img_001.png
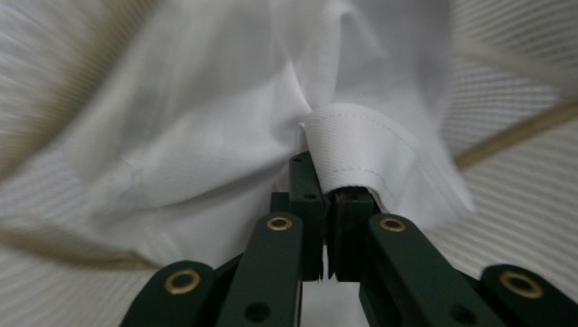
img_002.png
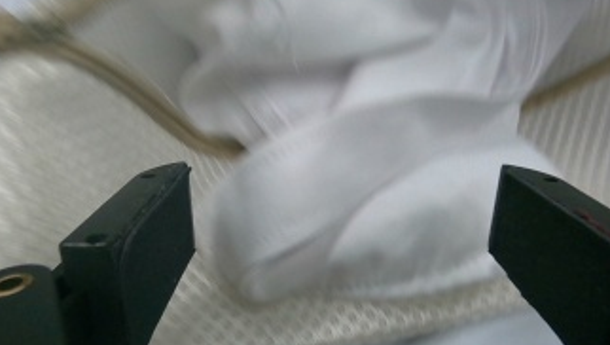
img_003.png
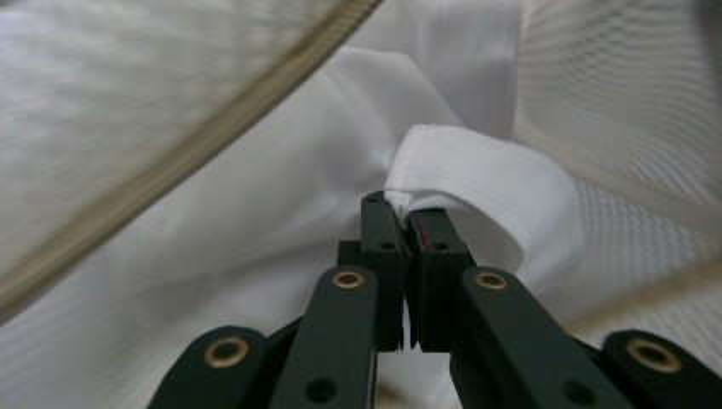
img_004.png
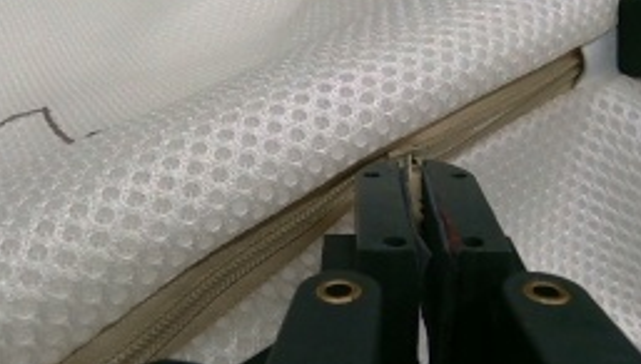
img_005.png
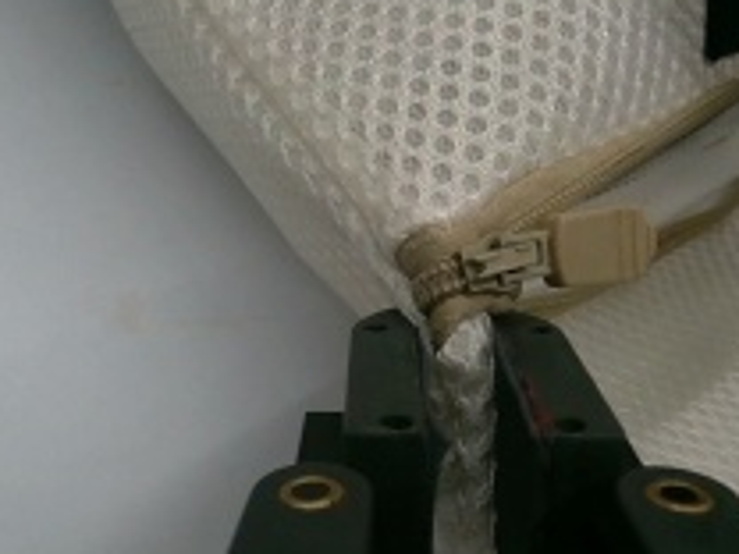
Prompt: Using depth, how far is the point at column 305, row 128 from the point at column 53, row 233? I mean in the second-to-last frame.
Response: About 46 mm apart.

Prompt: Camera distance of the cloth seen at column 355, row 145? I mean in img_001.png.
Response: The camera is 94 mm from the cloth seen at column 355, row 145.

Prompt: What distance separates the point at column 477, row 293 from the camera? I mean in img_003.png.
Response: About 69 mm.

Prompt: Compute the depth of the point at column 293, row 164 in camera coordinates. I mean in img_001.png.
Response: Maybe 103 mm.

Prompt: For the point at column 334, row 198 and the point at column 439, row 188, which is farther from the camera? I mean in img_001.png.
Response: That's the point at column 439, row 188.

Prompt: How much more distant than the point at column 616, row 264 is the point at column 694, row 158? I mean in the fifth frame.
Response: By about 50 mm.

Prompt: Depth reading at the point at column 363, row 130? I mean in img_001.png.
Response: The point at column 363, row 130 sits about 98 mm away.

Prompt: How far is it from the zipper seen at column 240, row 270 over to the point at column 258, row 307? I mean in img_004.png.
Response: I get 13 mm.

